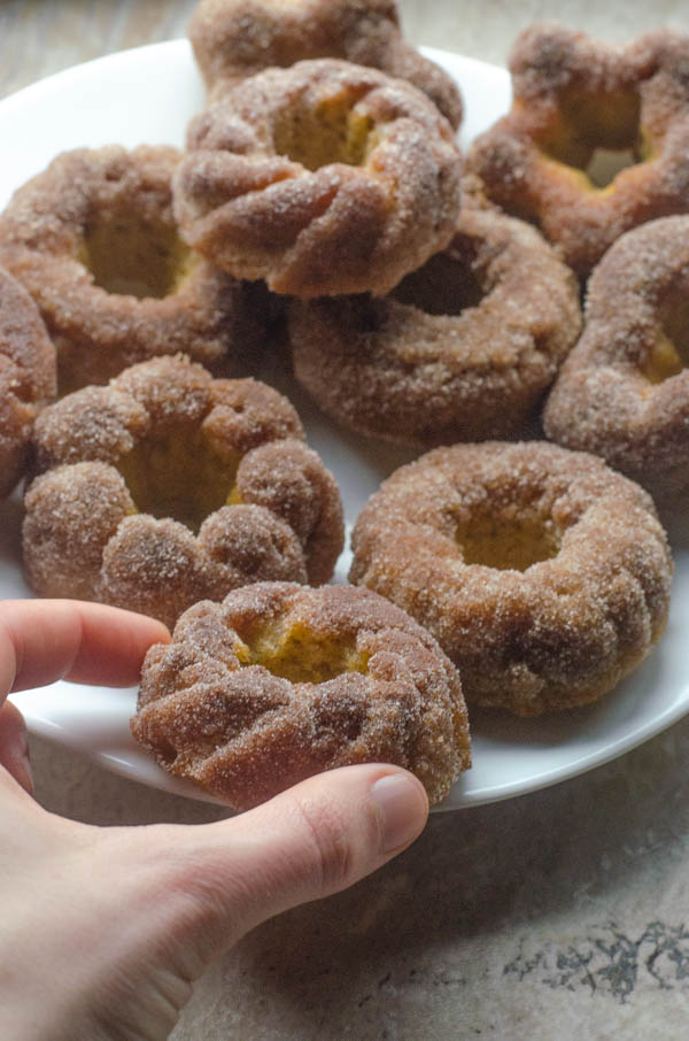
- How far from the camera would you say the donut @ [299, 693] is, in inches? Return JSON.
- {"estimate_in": 15}
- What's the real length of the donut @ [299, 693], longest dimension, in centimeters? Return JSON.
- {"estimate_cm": 7}
